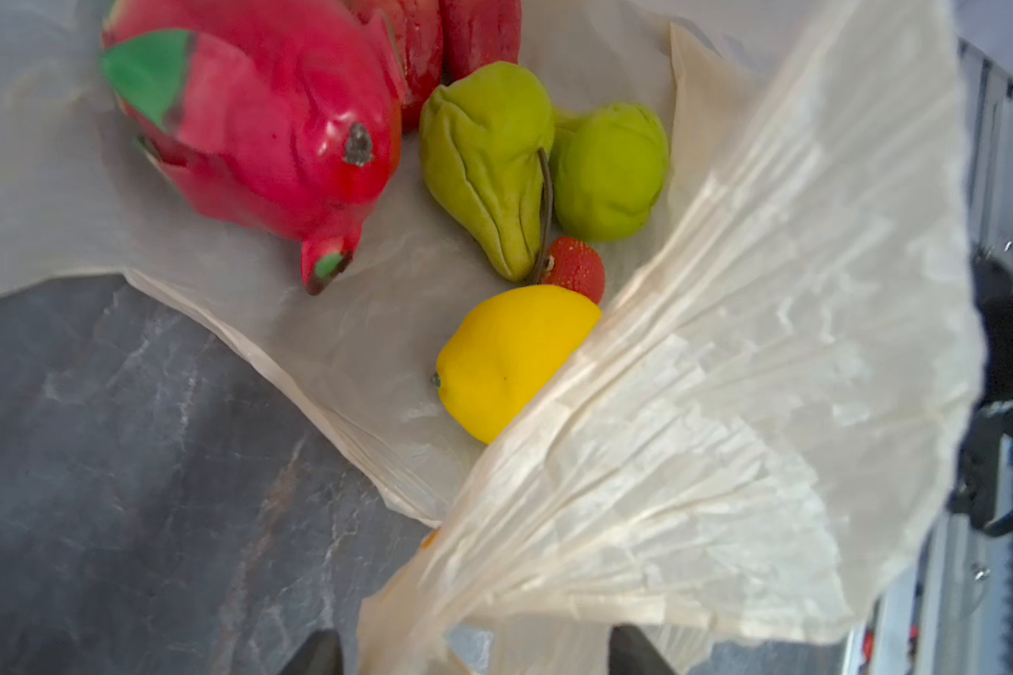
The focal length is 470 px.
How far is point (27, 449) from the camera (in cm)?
18.7
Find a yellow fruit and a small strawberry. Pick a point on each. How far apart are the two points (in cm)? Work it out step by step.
Yellow fruit: at (510, 344), depth ≈ 18.9 cm
Small strawberry: at (575, 269), depth ≈ 23.6 cm
Gap across the image ≈ 5.5 cm
Depth gap = 23.6 − 18.9 = 4.7 cm
Straight-line distance = √(gap across the image² + depth gap²) = √(5.5² + 4.7²) = 7.2 cm
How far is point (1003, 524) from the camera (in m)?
0.29
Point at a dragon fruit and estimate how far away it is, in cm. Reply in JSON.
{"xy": [259, 86], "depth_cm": 14.1}
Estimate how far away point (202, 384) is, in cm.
20.8
